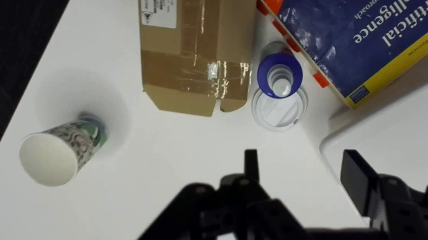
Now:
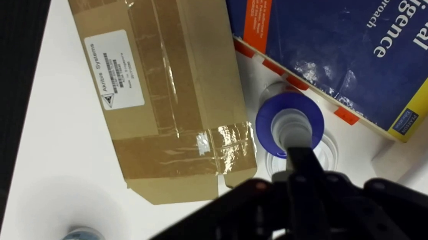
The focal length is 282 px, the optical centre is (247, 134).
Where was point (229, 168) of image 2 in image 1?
[226, 95]
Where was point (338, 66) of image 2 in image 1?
[326, 40]
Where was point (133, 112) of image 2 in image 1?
[164, 32]
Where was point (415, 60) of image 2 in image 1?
[379, 52]
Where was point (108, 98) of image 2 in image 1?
[147, 15]
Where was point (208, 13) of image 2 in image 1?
out of view
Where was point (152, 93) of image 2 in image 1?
[184, 21]
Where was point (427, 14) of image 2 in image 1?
[397, 20]
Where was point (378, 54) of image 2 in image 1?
[356, 40]
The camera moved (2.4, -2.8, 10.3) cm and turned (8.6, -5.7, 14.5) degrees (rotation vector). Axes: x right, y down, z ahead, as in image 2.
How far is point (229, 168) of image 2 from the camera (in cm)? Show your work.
Match in image 1: (226, 95)
Lens distortion: small
Corrected for the turn = (226, 95) rotated by (-8.6, 5.7, -14.5) degrees = (250, 140)
Shift in y = 140 − 168 = -28 px
Pixels from centre = 140 − 134 = 6 px
Depth = (focal length × move down − pixels from centre × move ahead) / shift = (282 × (-2.8) − 6 × 10.3) / (-28) = (-789.6 − 61.8) / (-28) = -851.4 / (-28) = 30.4 cm
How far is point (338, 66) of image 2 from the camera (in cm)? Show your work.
Match in image 1: (326, 40)
Lens distortion: small
Corrected for the turn = (326, 40) rotated by (-8.6, 5.7, -14.5) degrees = (332, 63)
Shift in x = 332 − 338 = -6 px, too small to triangulate
Estimated depth ≈ 28.7 cm
